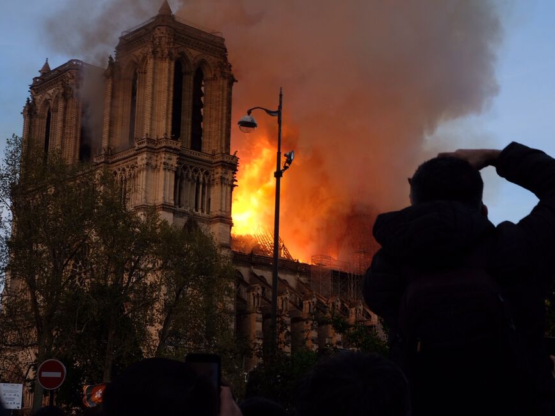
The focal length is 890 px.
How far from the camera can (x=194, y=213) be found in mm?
69611

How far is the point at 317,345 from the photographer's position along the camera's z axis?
245ft

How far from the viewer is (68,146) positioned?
78.1 metres

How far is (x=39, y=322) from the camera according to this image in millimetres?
35854

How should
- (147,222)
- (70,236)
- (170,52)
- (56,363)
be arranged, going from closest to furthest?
(56,363) < (70,236) < (147,222) < (170,52)

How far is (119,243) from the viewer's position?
3933cm

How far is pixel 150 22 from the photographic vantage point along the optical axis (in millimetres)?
72478

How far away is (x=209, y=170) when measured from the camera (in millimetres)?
71613

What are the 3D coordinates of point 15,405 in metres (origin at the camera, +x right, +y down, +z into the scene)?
(-6.45, 4.85, 21.80)

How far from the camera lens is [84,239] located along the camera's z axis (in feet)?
122

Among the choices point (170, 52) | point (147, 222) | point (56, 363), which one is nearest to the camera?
point (56, 363)

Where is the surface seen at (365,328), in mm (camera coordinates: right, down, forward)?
(3201, 4350, 32163)

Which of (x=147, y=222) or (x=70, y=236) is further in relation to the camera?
(x=147, y=222)

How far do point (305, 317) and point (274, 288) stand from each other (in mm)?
52492

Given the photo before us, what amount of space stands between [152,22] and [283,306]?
26065 mm

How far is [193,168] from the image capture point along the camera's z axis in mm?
70736

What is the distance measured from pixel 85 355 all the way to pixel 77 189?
30.1 ft

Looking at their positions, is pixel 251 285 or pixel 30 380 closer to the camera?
pixel 30 380

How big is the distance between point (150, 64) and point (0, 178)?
117 feet

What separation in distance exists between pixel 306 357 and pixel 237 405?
23770mm

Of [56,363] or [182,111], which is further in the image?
[182,111]

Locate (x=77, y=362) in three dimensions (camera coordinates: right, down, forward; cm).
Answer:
(-1178, 912, 5232)

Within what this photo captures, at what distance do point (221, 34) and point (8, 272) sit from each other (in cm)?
4319
